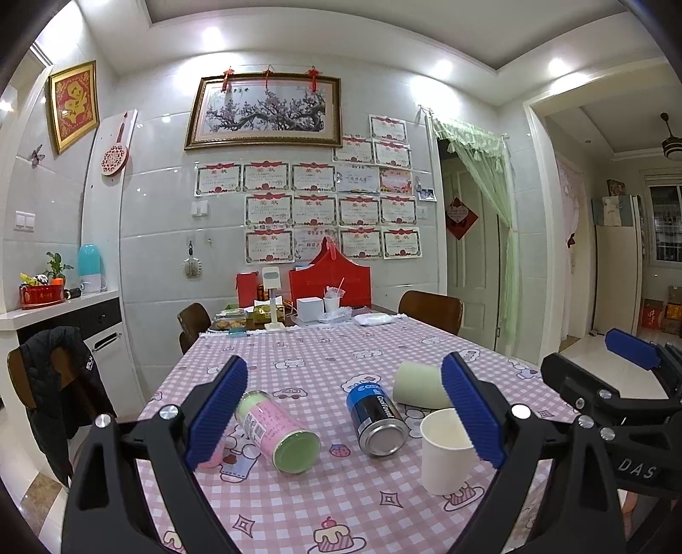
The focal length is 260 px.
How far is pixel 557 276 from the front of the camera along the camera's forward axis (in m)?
1.696

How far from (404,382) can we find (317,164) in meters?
1.401

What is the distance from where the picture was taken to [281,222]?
1432 millimetres

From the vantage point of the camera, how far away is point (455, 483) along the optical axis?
0.659 ft

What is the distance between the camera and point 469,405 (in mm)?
85

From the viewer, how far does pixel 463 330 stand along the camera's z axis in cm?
247.5

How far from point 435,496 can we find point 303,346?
0.606m

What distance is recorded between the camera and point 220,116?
1.240 m

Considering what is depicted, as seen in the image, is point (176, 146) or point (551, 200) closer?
point (176, 146)

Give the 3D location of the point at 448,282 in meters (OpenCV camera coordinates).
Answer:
(1.092, -0.026, 2.563)

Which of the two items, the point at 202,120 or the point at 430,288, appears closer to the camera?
the point at 202,120

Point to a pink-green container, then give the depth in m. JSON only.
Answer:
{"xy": [277, 431], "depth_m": 0.267}

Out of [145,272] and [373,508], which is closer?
[373,508]

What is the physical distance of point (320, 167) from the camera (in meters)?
1.466

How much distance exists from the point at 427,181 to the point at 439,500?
1.835 metres

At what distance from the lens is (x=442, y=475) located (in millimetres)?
201

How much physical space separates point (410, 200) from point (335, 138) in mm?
634

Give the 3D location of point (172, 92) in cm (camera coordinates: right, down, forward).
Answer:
(-113.7, -128.5, 111.5)
